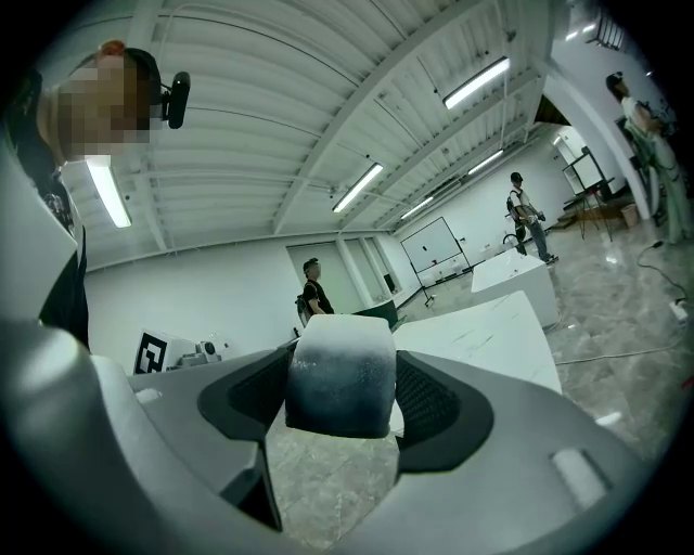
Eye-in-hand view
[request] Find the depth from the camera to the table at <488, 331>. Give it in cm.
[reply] 45.6cm.
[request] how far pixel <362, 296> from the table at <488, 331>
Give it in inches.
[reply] 150.1in
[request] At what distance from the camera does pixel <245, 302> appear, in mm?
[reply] Estimated at 2492mm.
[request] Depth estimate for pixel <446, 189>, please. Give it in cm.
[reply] Depth: 424.4cm.
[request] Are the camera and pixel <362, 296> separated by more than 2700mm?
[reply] yep
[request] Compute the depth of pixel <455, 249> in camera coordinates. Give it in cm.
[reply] Looks like 321.6cm.
